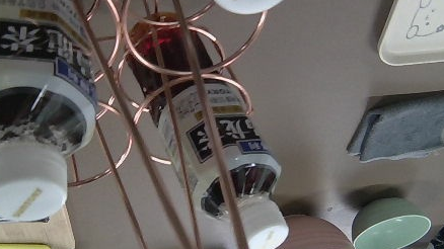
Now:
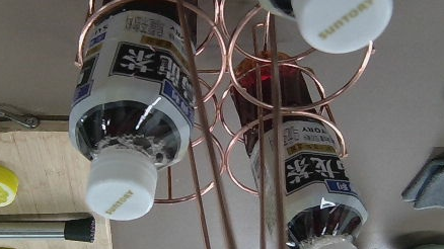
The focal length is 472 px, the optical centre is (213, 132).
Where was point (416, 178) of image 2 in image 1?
[356, 131]
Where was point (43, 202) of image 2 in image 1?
out of view
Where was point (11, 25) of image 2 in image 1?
out of view
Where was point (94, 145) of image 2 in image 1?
moved
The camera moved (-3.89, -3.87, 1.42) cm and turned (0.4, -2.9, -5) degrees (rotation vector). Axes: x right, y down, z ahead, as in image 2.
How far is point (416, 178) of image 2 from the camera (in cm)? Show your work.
In image 1: (356, 131)
Lens distortion: small
Without the rotation = (356, 131) rotated by (-0.4, 2.9, 5) degrees = (382, 148)
Disparity in x = 382 - 416 = -34 px
Pixels from centre = 382 - 213 = 169 px
Depth = (focal length * move right - pixels from centre * move ahead) / disparity = (472 * (-3.89) - 169 * 1.42) / (-34) = (-1836.08 - 239.98) / (-34) = -2076.06 / (-34) = 61.1 cm
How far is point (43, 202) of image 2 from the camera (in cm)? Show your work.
In image 1: out of view, so can't triangulate
Depth by eye ≈ 58.7 cm
